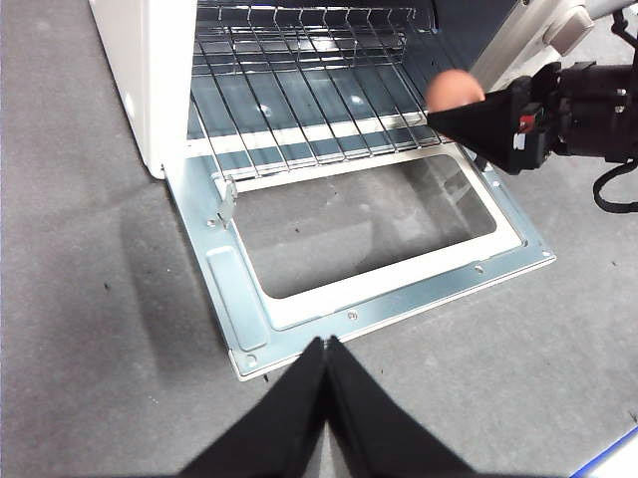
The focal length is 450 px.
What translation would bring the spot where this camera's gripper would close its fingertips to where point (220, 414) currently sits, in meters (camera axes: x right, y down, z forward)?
(-0.069, 0.083, 0.168)

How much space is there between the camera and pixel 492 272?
1.216ft

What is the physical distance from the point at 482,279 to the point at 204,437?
0.771 ft

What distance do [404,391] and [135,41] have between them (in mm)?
291

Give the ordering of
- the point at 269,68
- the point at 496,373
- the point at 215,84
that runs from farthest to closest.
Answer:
the point at 269,68
the point at 215,84
the point at 496,373

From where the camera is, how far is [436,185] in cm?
46.1

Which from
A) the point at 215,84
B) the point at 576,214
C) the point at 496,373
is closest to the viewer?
the point at 496,373

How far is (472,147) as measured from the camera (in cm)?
38.4

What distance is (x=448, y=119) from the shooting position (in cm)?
39.0

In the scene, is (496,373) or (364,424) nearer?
(364,424)

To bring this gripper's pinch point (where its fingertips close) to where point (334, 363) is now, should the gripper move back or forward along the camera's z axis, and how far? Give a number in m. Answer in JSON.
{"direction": "back", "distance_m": 0.022}

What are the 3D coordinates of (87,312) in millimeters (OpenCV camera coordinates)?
(-156, 47, 296)

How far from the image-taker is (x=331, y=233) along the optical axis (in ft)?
1.284

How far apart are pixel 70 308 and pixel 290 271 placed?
0.153m

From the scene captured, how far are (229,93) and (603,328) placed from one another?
1.362ft

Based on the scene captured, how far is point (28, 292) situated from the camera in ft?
0.955

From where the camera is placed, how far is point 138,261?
0.325 metres

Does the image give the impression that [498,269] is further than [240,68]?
No

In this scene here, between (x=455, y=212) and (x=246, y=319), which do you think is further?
(x=455, y=212)

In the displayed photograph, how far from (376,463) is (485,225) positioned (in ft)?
1.313

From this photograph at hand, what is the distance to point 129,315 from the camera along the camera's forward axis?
0.304 meters

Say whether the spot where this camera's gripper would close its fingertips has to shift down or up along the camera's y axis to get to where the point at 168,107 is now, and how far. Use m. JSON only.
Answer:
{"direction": "up", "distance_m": 0.110}

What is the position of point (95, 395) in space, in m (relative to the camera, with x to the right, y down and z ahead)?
(-0.139, 0.094, 0.274)

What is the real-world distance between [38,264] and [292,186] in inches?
7.91

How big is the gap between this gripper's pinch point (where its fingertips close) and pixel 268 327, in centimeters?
17.6

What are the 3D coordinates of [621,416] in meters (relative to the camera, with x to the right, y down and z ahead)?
(0.253, 0.152, 0.388)

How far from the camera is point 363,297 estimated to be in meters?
0.323
